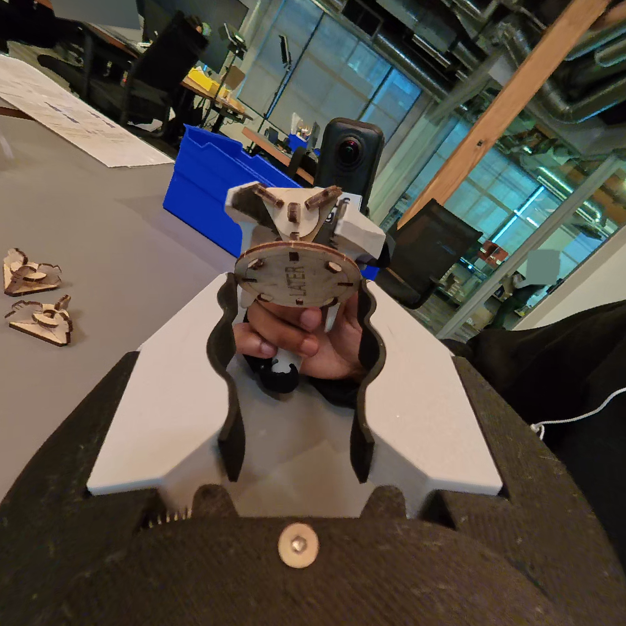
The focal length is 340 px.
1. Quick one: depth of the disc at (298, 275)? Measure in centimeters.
roughly 14.0 cm
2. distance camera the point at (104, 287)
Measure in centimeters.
roughly 24.8 cm
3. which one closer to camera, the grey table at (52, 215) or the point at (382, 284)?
the grey table at (52, 215)
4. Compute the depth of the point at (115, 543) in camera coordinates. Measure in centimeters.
roughly 5.3 cm
